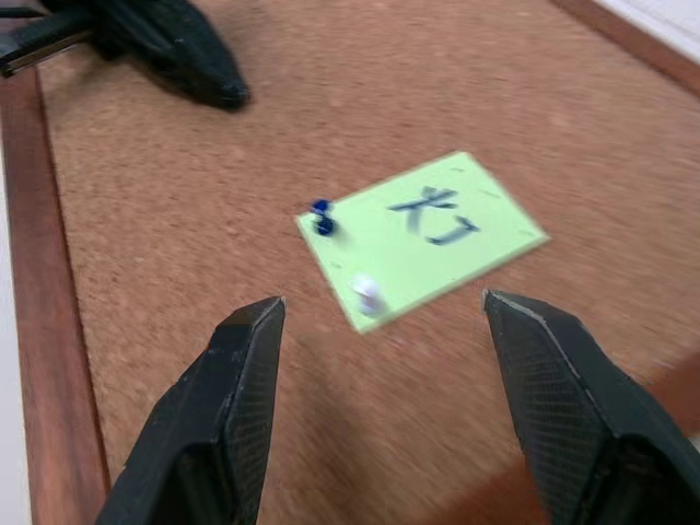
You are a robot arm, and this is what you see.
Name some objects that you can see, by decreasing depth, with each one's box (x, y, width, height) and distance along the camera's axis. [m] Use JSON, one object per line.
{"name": "brown cork board", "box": [42, 0, 658, 524], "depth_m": 0.159}
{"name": "light green paper note", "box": [296, 152, 252, 180], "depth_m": 0.152}
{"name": "blue push pin", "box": [311, 199, 24, 37], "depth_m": 0.151}
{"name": "white push pin", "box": [352, 275, 31, 41], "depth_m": 0.137}

